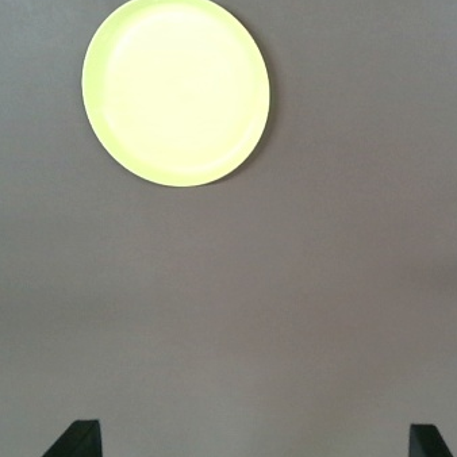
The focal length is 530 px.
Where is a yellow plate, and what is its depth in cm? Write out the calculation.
Pixel: (176, 95)
Edges: (83, 89), (268, 89)
Size in pixels = 268 - 83 = 185 px
True size ≈ 18.5 cm
Depth = focal length · true size / size in pixels = 530 · 18.5 / 185 = 53.0 cm
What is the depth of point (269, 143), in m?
0.546
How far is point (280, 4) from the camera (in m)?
0.503
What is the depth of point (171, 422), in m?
0.659
